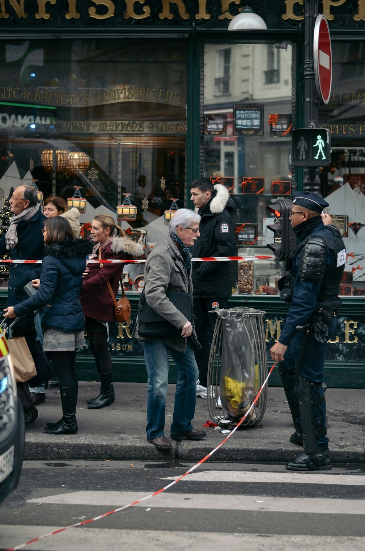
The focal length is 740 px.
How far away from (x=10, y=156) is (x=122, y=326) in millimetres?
2776

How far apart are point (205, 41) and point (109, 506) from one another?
6.42 metres

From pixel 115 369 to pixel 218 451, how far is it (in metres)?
3.10

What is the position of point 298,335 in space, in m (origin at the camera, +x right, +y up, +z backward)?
(0.91, -0.47, -5.81)

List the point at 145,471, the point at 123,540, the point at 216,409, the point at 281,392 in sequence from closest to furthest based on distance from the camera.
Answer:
1. the point at 123,540
2. the point at 145,471
3. the point at 216,409
4. the point at 281,392

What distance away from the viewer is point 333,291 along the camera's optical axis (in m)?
5.82

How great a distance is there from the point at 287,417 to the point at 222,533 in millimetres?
3107

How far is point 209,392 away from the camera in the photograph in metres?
6.85

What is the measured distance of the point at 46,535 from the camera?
4.19 metres

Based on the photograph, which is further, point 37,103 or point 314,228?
point 37,103

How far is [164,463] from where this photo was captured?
6082 millimetres

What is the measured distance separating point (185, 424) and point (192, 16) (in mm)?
5427

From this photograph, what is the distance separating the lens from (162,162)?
9.57m

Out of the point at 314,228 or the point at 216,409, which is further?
the point at 216,409

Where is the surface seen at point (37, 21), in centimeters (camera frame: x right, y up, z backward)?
(-185, 324, -945)

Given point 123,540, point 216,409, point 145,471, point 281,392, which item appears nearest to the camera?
point 123,540

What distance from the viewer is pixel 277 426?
22.7ft

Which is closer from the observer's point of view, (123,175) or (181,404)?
(181,404)

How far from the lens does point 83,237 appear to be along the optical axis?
9.73 metres

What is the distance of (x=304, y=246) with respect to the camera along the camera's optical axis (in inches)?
224

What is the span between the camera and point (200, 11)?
9258 millimetres

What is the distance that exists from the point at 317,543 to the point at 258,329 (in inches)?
118

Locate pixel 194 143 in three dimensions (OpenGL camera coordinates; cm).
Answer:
(16, 168, -938)
